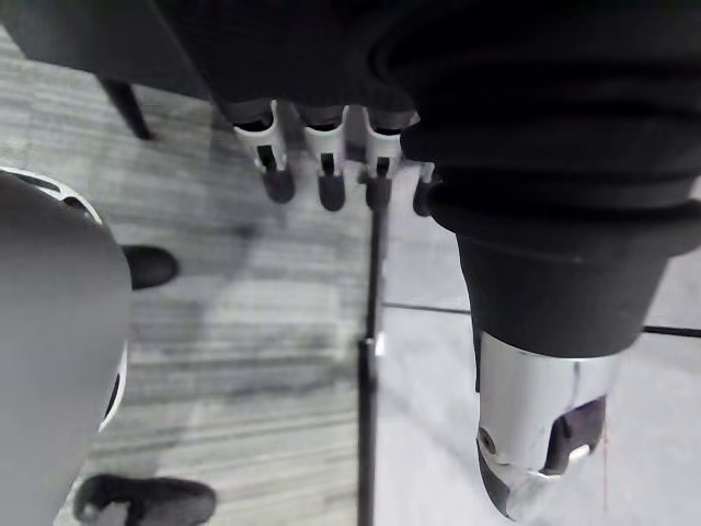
[INFO] lens-to-surface at (630, 475) distance: 282 mm.
[INFO] lens-to-surface at (285, 370) distance: 631 mm.
[INFO] lens-to-surface at (388, 89) distance: 76 mm.
[INFO] lens-to-surface at (269, 235) distance: 626 mm.
[INFO] lens-to-surface at (317, 44) distance: 67 mm.
